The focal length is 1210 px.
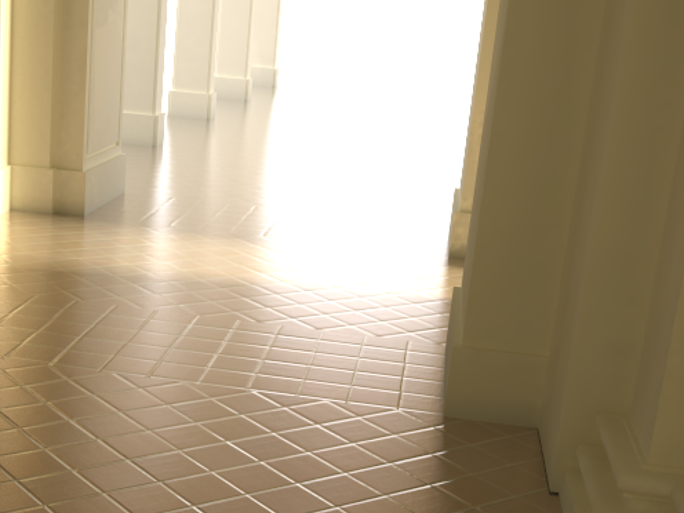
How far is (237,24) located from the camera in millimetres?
23930

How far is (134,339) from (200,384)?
92 cm

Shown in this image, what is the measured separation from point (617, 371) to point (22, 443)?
9.60 ft

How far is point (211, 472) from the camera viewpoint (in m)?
5.80

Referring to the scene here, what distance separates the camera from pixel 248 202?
13182mm

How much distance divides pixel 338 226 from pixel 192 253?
87.5 inches

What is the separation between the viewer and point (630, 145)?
18.5 ft

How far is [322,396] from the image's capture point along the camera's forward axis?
7080 millimetres

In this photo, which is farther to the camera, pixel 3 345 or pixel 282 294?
pixel 282 294

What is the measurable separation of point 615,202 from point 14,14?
7.26 m

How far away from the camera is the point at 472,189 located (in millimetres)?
11258

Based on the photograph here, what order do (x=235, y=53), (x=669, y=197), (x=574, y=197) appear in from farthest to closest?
(x=235, y=53) > (x=574, y=197) > (x=669, y=197)

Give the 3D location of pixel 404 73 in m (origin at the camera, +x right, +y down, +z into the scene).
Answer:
(1.82, -5.38, 36.69)

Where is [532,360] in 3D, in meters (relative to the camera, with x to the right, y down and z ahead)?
(1.07, 0.59, 6.85)

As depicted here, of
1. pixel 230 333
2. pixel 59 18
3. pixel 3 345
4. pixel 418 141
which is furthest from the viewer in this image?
pixel 418 141

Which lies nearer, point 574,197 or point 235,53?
point 574,197

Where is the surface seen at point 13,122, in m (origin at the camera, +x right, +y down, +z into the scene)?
(-3.13, -1.28, 11.41)

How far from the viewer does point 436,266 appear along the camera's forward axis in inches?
428

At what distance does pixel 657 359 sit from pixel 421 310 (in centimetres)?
410

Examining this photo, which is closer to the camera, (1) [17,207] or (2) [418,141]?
(1) [17,207]

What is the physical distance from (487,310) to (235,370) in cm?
161

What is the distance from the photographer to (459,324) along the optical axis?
7.36m

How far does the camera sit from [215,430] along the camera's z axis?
6.35 m
